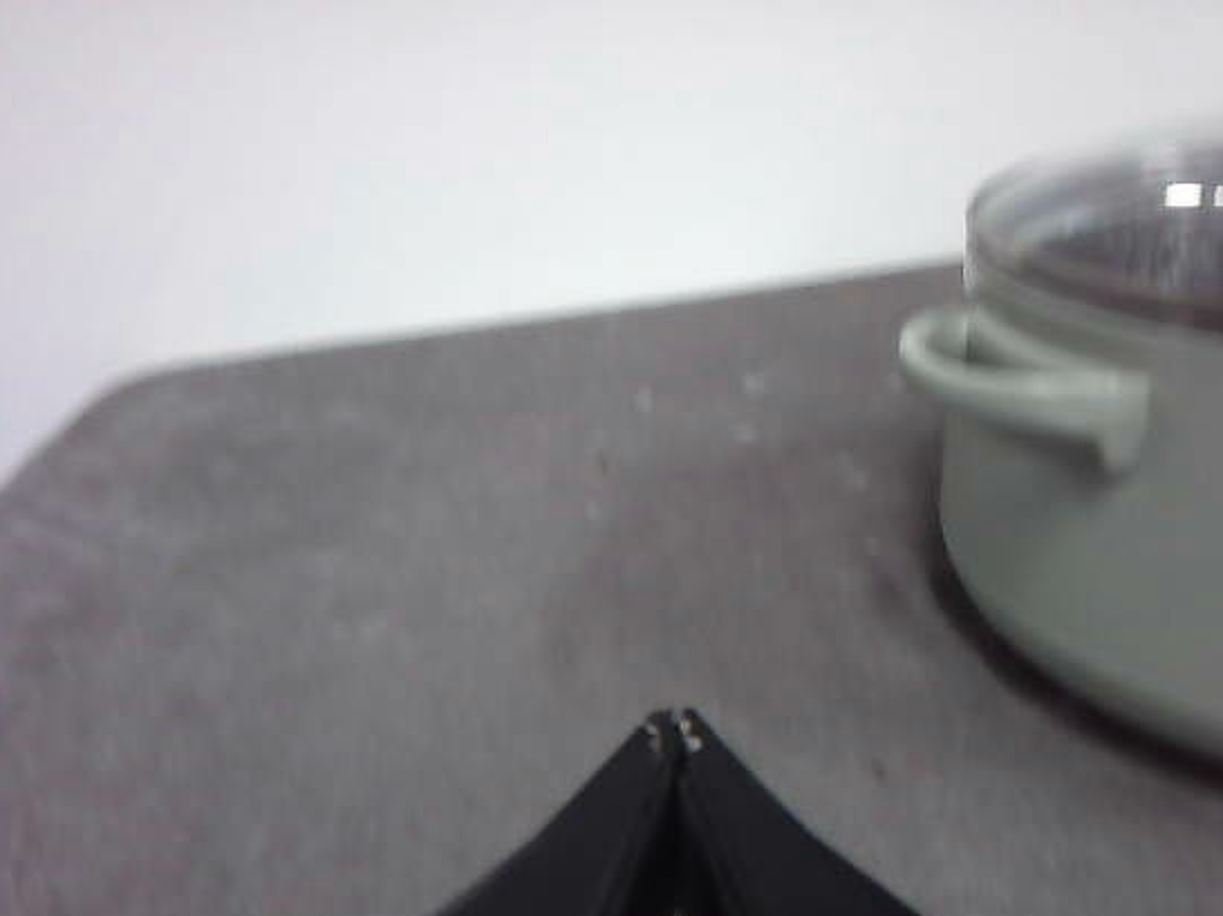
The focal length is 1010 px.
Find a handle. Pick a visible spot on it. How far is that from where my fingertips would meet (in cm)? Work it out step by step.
Where the fingertips would meet: at (672, 744), depth ≈ 13.3 cm
Handle: at (1047, 393), depth ≈ 24.9 cm
Forward = object depth − fingertip depth = 24.9 − 13.3 = 11.6 cm
Right of the fingertips ≈ 9.1 cm
Down from the fingertips ≈ -6.2 cm
Distance = √(forward² + right² + down²) = √(11.6² + 9.1² + (-6.2)²) = 16.0 cm
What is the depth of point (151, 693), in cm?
38.9
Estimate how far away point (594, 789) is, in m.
0.107
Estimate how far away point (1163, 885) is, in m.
0.267
